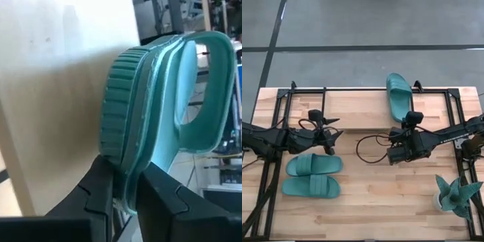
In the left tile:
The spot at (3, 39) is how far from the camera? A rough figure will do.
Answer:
0.11 m.
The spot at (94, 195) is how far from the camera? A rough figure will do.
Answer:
0.07 m.
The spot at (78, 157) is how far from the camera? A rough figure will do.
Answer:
0.16 m.
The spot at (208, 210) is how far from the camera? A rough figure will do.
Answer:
0.06 m.
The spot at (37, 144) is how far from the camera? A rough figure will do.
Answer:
0.12 m.
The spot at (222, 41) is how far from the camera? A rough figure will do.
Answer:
0.19 m.
